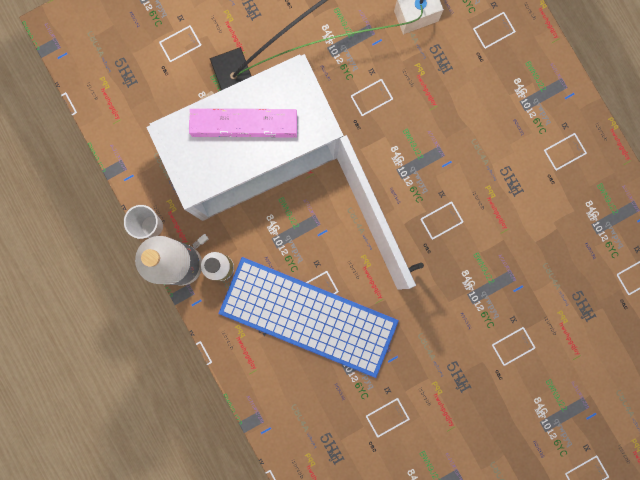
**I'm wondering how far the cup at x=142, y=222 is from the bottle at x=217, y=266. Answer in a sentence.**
Between the bottle at x=217, y=266 and the cup at x=142, y=222, the distance is 0.8 feet.

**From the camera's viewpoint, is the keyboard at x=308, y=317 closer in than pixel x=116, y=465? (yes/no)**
Yes.

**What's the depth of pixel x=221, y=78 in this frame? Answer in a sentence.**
Relative to the camera, pixel x=221, y=78 sits at a depth of 5.3 feet.

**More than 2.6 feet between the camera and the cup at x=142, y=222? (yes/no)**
Yes.

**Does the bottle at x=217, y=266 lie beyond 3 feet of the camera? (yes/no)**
Yes.

